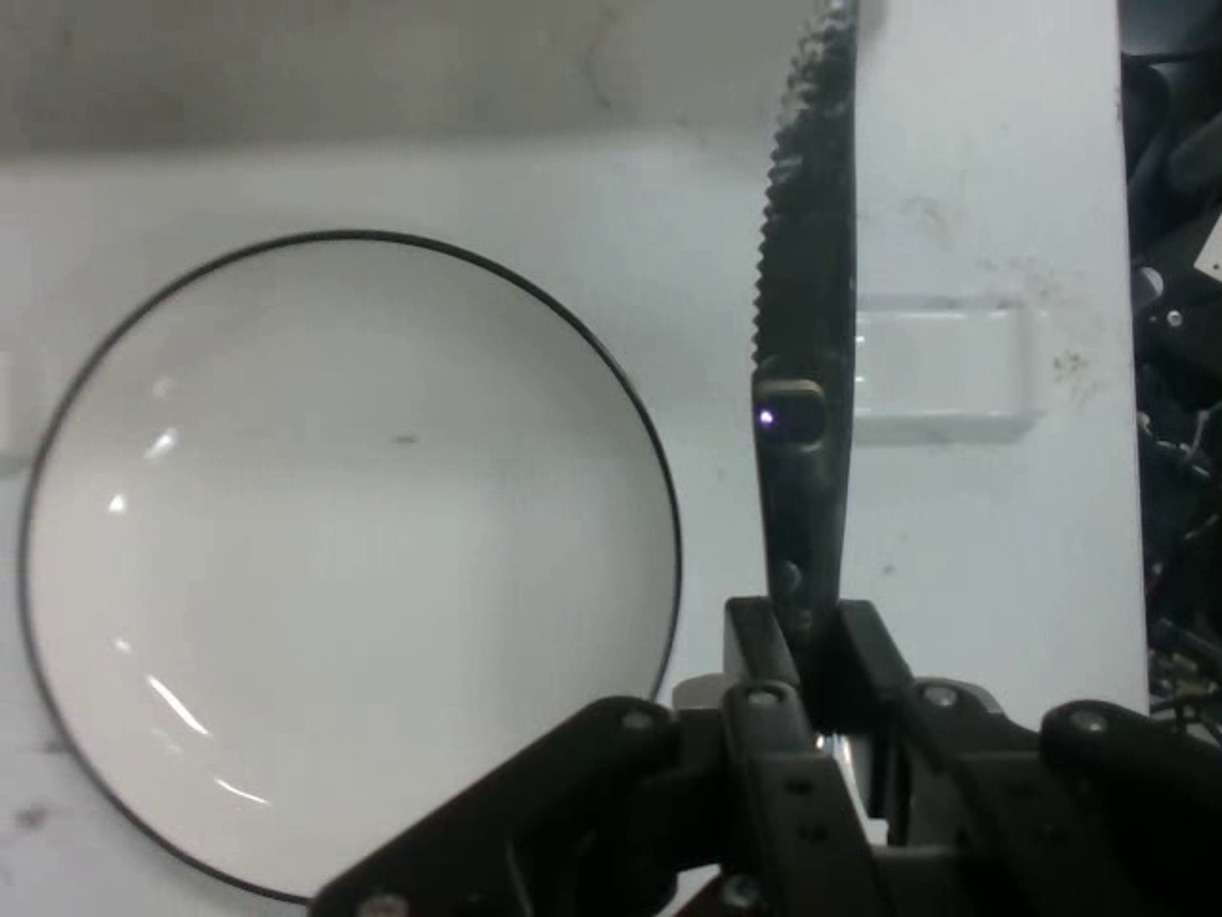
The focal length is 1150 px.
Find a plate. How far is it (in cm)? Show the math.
Position in the image: (350, 533)
Endpoints: (49, 703), (616, 368)
Apparent size = √((616 − 49)² + (703 − 368)²) = 659 px
Real size ≈ 18.2 cm
Distance from the camera = focal length × real size / apparent size = 1150 × 18.2 / 659 = 31.8 cm
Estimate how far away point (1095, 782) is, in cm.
12.6
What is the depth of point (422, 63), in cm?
33.7
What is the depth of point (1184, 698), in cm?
67.2
